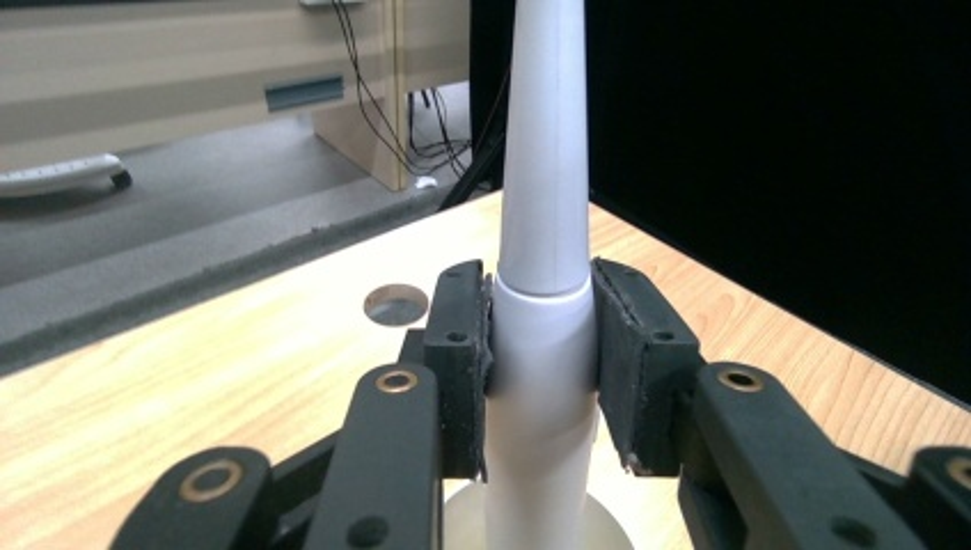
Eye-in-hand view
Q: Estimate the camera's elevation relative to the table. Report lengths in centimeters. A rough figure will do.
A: Around 25 cm.
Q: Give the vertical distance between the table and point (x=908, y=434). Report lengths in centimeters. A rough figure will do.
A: Around 0 cm.
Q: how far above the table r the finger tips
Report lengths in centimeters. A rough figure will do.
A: Around 18 cm.
